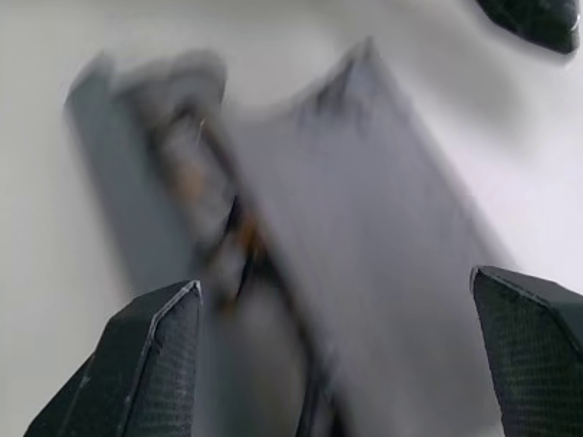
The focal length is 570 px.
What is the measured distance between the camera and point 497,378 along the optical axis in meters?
0.093

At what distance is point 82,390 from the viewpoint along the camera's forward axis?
0.065 m

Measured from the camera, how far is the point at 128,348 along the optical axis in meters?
0.069

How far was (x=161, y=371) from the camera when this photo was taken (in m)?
0.072

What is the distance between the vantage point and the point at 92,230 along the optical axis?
180 millimetres

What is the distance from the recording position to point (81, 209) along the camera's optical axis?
0.605 ft

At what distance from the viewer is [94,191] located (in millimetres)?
189

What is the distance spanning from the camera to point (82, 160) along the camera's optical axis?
0.641ft

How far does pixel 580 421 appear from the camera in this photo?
0.216 ft

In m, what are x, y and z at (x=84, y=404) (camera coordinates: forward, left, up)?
(0.063, 0.024, -0.021)
